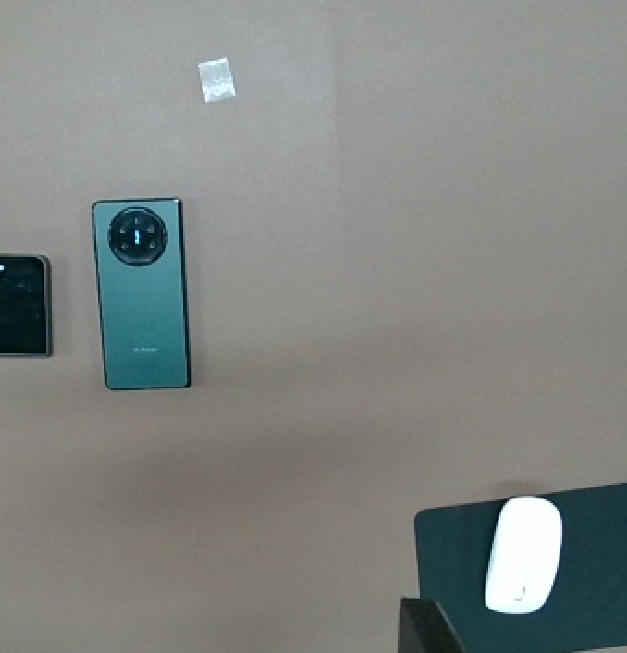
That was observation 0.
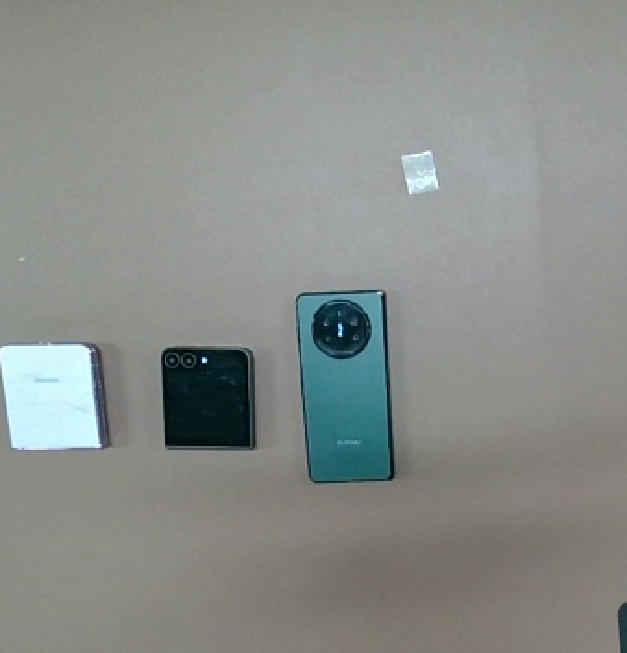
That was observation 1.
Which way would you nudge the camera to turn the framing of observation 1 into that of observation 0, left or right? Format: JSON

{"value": "right"}

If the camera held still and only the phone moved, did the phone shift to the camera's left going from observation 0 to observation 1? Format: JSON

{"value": "no"}

